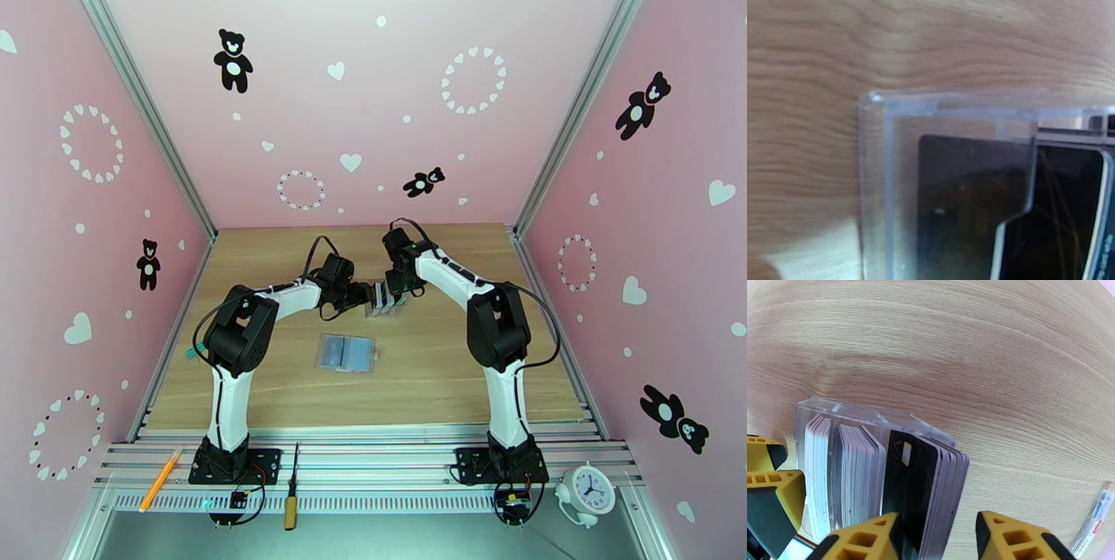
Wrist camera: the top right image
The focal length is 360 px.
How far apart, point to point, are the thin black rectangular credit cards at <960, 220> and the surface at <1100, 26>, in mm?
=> 182mm
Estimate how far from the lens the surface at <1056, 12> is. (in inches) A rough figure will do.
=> 6in
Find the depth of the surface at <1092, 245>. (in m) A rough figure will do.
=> 0.09m
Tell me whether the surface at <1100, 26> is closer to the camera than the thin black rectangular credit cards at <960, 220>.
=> no
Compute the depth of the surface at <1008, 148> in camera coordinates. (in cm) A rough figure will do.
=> 9cm
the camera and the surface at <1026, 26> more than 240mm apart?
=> no
